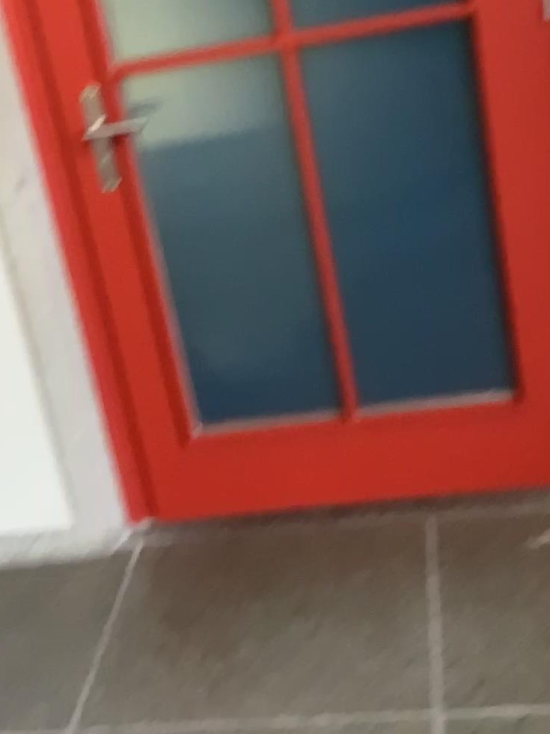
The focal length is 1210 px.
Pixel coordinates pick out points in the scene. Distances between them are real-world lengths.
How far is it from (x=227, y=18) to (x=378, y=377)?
125 cm

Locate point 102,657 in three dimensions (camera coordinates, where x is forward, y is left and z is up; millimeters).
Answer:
(2514, 351, -589)

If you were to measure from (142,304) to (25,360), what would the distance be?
0.97 ft

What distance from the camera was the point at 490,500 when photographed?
2.81m

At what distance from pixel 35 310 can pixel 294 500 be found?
76cm

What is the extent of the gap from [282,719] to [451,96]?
4.11 ft

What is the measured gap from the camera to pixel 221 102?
3.43m

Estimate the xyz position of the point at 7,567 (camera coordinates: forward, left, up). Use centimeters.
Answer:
(289, 63, -47)

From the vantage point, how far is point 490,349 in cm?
269

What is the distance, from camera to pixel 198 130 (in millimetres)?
3501

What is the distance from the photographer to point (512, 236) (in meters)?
2.56

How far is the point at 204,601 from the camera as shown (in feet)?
8.65

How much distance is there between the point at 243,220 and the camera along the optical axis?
357 cm

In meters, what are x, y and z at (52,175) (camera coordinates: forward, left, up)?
(2.60, 0.49, 0.42)

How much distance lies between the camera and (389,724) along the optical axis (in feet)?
7.23

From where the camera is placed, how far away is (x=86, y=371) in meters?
2.80
